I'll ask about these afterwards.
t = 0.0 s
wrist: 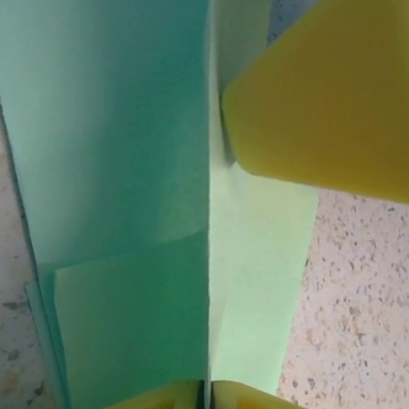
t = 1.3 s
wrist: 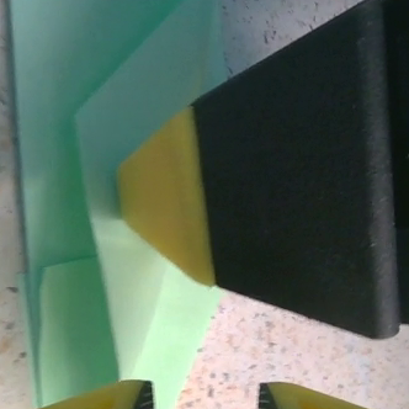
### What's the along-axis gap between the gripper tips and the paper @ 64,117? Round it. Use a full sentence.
The remaining forward travel before the fingers are even with the paper @ 64,117 is 7 cm.

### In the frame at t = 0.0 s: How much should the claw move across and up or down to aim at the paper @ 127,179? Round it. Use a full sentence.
Aiming the tool tip at the paper @ 127,179 without moving forward requires 2 cm to the left and 3 cm up.

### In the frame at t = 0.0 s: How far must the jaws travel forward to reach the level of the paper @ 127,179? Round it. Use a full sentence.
Measured along the approach axis, the fingertips are short of the paper @ 127,179 by 4 cm.

